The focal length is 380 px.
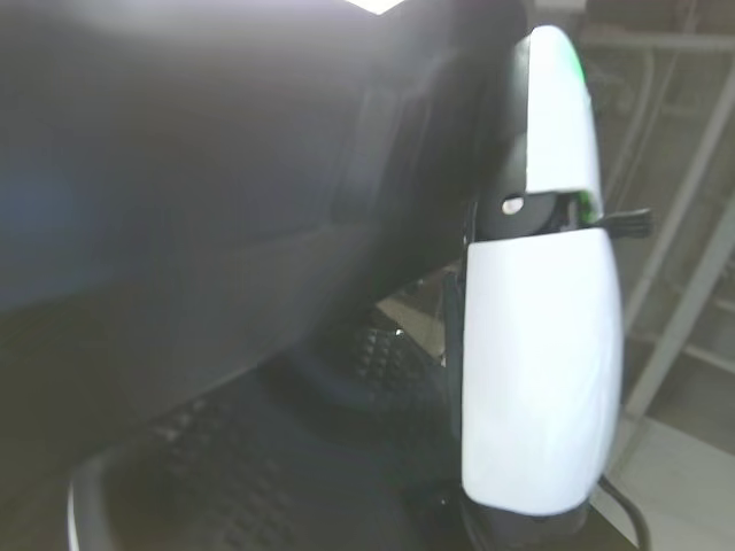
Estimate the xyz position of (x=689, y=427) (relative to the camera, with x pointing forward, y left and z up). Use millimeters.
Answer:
(2236, -1863, -748)

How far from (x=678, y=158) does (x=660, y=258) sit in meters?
0.581

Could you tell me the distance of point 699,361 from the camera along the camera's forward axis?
2.132 meters

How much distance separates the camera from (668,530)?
7.704 ft

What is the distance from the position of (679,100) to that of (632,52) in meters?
0.342

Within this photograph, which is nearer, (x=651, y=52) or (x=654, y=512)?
(x=651, y=52)

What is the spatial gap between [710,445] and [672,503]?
1.472 ft

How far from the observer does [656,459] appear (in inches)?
93.76

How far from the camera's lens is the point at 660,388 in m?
2.280

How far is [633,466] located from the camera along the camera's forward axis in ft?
8.056

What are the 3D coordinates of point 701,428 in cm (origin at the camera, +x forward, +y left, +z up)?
(220.6, -191.0, -74.6)

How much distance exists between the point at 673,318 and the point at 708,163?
849mm

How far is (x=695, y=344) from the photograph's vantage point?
204.3cm

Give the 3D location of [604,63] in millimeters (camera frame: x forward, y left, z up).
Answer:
(1825, -1103, 1173)

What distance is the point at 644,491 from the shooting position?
242.2 cm

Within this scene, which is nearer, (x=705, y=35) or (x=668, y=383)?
(x=705, y=35)

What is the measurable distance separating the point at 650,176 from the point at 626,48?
651 mm

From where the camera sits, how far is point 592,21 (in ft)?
5.672

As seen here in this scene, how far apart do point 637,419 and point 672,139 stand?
1.614 metres

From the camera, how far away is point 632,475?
2.462m
